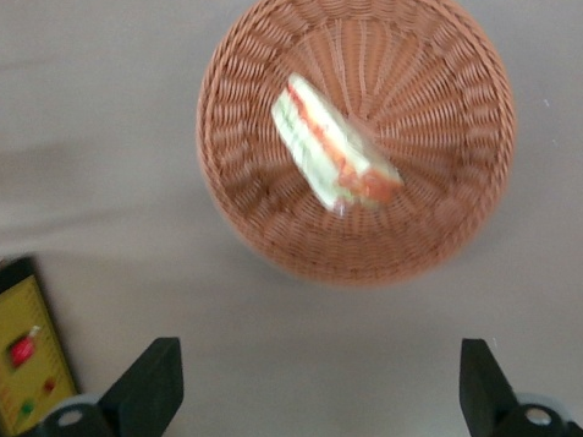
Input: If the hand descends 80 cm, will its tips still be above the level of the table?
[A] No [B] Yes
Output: A
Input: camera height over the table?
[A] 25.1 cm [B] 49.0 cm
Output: B
